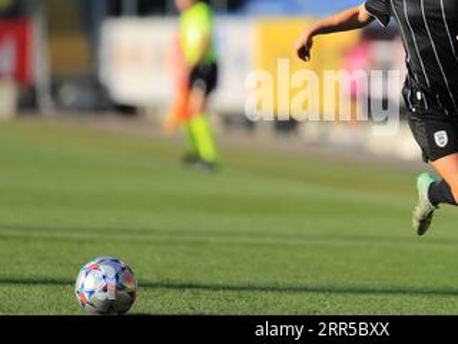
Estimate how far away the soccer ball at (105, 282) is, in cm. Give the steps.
Edges: (74, 285), (137, 285)
Actual span ≈ 31.2 cm
Apparent span = 137 − 74 = 63 px
Focal length ≈ 3350 px
Depth = focal length × actual span ÷ apparent span = 3350 × 31.2 ÷ 63 = 1659.0 cm
